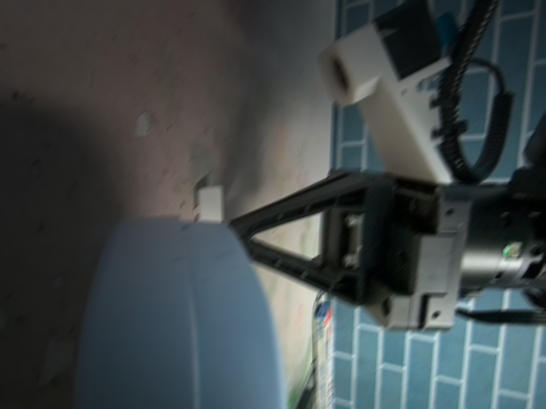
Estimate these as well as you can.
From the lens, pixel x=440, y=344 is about 71.1 cm away.
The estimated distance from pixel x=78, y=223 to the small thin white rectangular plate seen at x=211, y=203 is 10.3 cm.
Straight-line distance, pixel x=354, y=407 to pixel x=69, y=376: 76.8 cm.
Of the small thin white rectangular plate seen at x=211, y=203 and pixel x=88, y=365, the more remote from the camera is the small thin white rectangular plate seen at x=211, y=203.
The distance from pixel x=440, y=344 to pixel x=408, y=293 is 58.7 cm.
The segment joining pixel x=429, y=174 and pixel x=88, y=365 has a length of 17.9 cm.
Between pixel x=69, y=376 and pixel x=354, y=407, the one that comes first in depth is pixel x=69, y=376.
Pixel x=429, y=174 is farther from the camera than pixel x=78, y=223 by 8.9 cm.
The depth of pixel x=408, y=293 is 19.5 cm.
